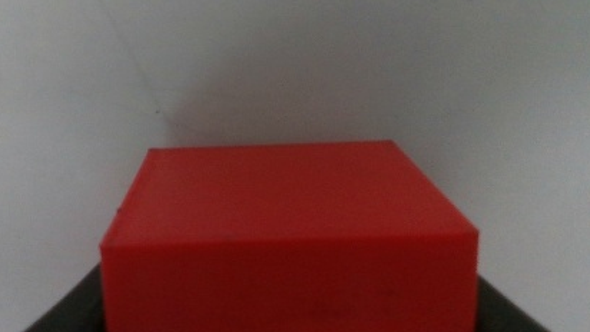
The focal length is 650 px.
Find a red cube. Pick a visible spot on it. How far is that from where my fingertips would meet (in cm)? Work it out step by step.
Where the fingertips would meet: at (279, 313), depth: about 11.9 cm
Red cube: at (289, 249), depth: about 9.2 cm
Ahead = object depth - fingertip depth = 9.2 - 11.9 = -2.7 cm
Right of the fingertips: about 0.0 cm
Down from the fingertips: about -1.6 cm
Straight-line distance = sqrt(ahead^2 + right^2 + down^2) = sqrt((-2.7)^2 + 0.0^2 + (-1.6)^2) = 3.1 cm
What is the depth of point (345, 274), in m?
0.093
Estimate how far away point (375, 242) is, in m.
0.092
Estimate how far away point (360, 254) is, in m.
0.092
